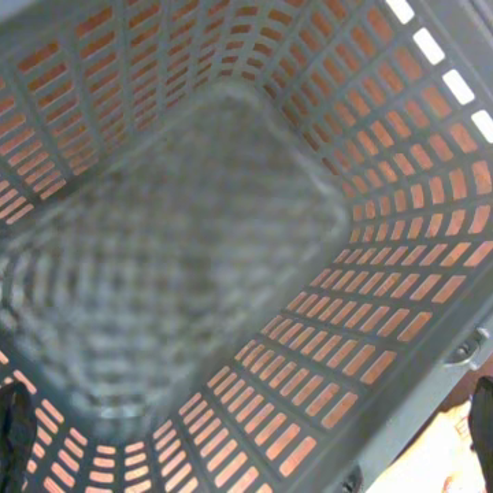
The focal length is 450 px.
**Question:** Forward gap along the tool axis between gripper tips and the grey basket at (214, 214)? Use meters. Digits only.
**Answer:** 0.366

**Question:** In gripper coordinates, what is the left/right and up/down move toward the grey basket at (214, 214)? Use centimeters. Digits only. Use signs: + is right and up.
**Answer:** [-4.4, -10.3]

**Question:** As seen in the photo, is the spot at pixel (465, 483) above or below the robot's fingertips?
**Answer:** below

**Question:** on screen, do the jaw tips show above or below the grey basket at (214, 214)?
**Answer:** below

